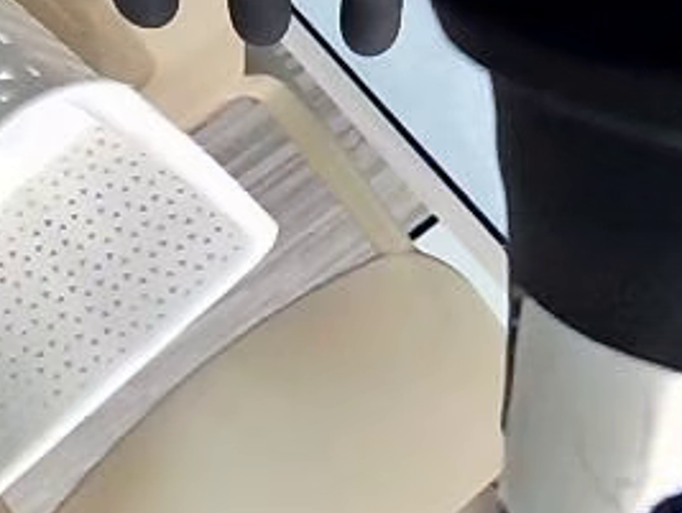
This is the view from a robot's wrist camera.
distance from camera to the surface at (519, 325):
81 mm
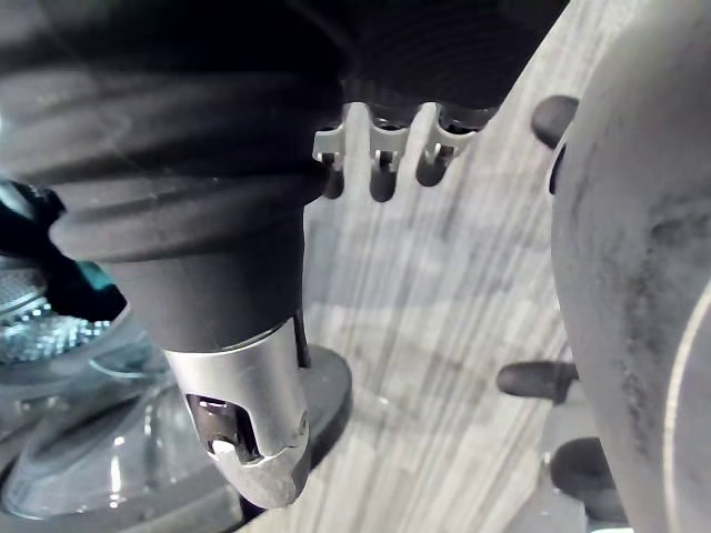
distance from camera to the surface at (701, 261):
83 mm
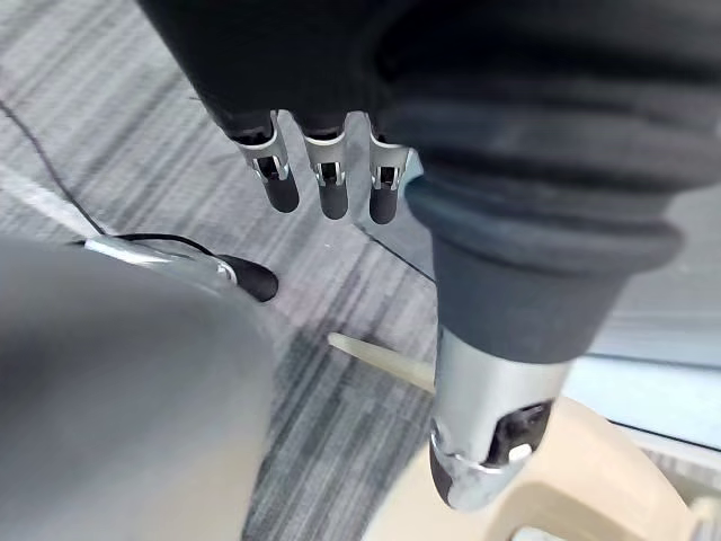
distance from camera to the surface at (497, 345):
66 mm
